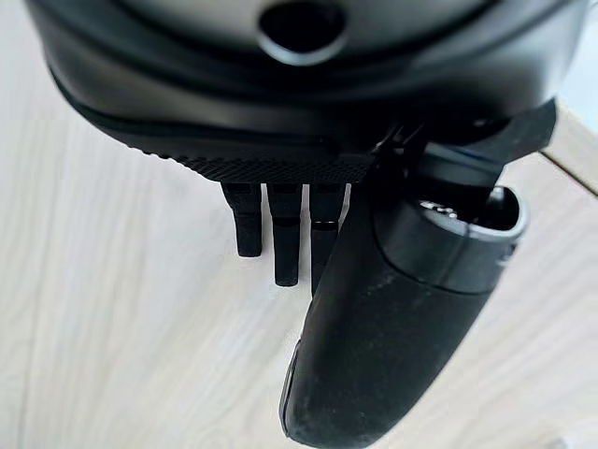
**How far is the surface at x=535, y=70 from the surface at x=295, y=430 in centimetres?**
about 11.9 cm

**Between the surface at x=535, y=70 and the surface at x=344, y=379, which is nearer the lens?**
the surface at x=535, y=70

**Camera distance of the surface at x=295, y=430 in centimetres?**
about 10.2 cm

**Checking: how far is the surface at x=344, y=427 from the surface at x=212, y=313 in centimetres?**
about 14.2 cm

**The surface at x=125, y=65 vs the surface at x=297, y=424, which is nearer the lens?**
the surface at x=125, y=65

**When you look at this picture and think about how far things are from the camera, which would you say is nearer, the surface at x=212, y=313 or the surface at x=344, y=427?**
the surface at x=344, y=427

